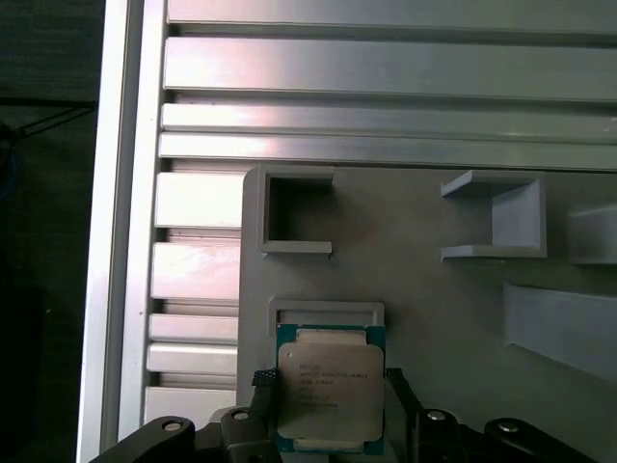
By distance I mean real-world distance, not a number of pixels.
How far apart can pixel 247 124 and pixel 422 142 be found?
0.328 ft

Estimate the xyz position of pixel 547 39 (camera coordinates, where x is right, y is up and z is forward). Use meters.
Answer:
(0.139, 0.114, 0.219)

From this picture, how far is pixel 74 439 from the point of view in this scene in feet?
3.35

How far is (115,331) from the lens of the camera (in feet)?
0.70

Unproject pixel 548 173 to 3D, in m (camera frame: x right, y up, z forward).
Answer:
(0.132, 0.034, 0.207)

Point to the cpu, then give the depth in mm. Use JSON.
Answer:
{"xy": [331, 391], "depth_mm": 150}

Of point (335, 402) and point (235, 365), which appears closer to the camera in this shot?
point (335, 402)

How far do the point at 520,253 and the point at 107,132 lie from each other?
0.22 metres

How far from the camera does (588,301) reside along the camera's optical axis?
0.470 feet

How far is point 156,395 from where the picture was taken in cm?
20.9

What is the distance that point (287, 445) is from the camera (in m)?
0.15

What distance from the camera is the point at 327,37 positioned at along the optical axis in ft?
0.73

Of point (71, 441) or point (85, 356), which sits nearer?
point (85, 356)

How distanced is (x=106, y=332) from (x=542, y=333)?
22.2cm

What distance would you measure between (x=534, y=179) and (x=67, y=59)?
1340 millimetres

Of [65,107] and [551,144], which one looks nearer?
[551,144]

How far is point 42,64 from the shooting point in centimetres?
111.8

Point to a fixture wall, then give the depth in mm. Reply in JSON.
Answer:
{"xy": [326, 313], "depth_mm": 194}

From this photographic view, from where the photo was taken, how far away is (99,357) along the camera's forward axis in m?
0.21
